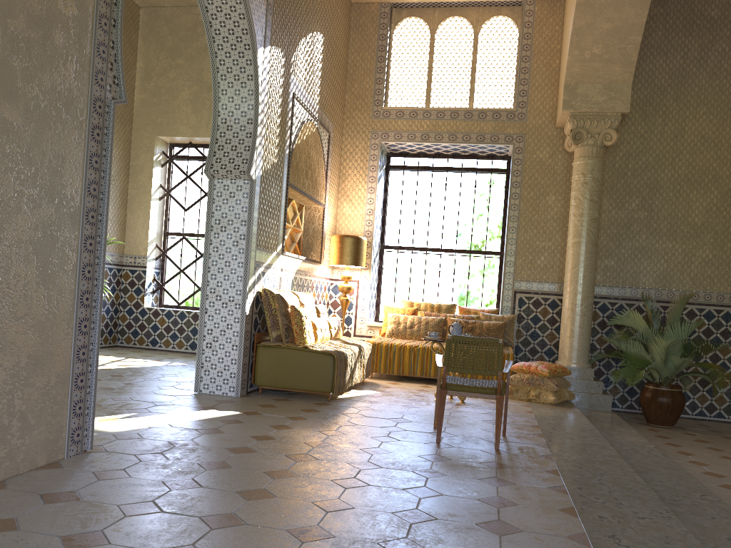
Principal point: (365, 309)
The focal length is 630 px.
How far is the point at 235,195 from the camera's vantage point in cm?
902

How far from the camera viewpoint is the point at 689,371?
12.5 m

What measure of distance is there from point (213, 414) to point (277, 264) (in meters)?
3.31

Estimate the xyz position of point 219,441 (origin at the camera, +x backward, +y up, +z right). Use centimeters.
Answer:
(-634, -133, -147)

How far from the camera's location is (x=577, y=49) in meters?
11.5

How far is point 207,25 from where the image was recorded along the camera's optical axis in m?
8.59

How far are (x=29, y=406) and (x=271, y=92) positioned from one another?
6.19 m

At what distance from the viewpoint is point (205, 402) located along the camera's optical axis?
8.42m

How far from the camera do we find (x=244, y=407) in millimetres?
8322

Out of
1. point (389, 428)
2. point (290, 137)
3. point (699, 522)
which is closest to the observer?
point (699, 522)

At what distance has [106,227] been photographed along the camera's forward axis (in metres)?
5.60

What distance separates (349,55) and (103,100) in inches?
369

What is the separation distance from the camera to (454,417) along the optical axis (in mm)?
8727

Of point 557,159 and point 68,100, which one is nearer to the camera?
point 68,100

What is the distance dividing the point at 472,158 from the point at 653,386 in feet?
20.6

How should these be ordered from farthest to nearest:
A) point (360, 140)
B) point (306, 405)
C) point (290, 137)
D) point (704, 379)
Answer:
1. point (360, 140)
2. point (704, 379)
3. point (290, 137)
4. point (306, 405)

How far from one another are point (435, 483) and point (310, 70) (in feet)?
27.4

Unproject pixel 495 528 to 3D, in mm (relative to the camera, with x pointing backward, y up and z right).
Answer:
(-4401, -1526, 907)

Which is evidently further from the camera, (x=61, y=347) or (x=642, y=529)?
(x=61, y=347)

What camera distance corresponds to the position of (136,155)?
14.8 m

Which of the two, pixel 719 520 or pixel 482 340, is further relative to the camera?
pixel 482 340

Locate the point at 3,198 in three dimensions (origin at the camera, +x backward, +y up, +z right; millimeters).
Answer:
(-4452, 784, -2552)

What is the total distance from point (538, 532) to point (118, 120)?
43.7 feet
